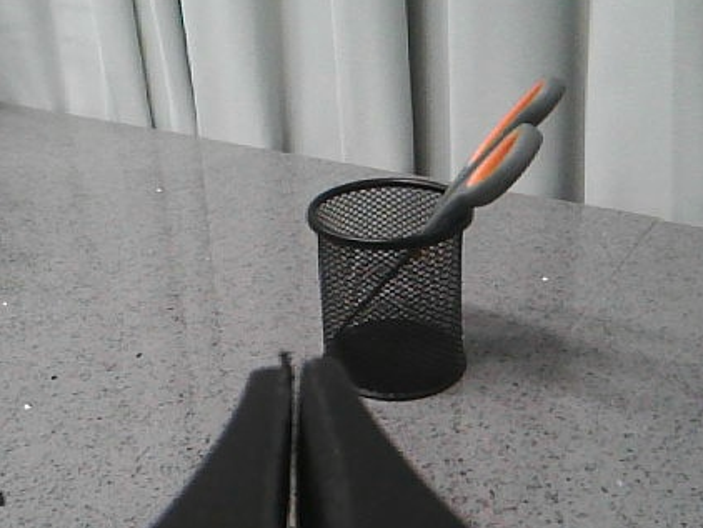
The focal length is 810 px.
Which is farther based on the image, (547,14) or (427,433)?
(547,14)

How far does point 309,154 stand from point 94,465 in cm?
48.8

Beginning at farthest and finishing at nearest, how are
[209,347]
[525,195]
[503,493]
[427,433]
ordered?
[525,195] → [209,347] → [427,433] → [503,493]

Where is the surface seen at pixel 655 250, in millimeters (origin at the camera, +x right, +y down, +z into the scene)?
(217, -11, 604)

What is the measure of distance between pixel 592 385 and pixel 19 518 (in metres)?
0.298

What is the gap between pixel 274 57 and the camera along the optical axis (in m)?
0.816

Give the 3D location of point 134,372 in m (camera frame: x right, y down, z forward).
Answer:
(-0.128, 0.064, 0.480)

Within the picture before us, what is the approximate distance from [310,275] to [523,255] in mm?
155

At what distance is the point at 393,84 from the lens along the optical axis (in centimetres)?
73.7

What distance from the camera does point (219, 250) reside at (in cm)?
62.6

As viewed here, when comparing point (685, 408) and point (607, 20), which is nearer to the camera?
point (685, 408)

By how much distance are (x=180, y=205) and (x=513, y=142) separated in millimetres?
392

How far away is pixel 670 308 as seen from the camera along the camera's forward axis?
0.531 meters

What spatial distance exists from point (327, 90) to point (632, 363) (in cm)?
42.3

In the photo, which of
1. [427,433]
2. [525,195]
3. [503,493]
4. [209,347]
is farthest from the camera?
[525,195]

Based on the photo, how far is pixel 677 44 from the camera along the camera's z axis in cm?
59.2

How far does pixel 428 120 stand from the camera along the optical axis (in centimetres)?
75.3

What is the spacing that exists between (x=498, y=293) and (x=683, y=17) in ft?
0.779

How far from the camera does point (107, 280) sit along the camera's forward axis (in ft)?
1.930

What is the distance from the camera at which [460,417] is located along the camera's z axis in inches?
17.18

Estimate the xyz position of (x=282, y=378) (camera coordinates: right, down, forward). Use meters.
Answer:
(-0.009, 0.015, 0.107)

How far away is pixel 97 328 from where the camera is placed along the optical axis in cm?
52.7

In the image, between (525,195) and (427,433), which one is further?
(525,195)
